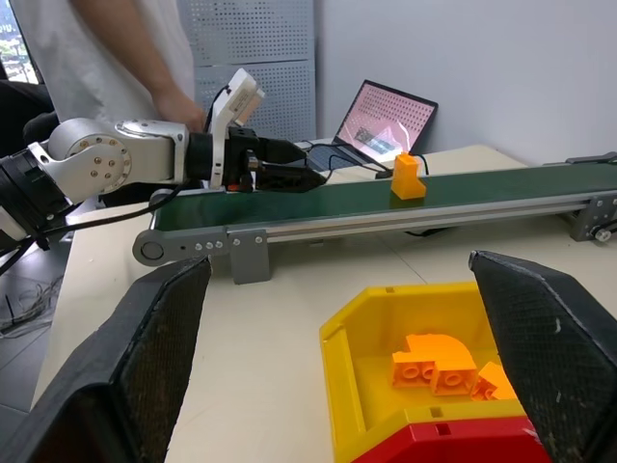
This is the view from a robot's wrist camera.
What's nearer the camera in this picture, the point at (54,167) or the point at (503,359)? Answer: The point at (503,359).
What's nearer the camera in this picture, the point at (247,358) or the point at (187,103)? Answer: The point at (247,358).
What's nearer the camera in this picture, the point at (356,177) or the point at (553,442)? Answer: The point at (553,442).
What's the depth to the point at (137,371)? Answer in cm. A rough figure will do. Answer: 6 cm.
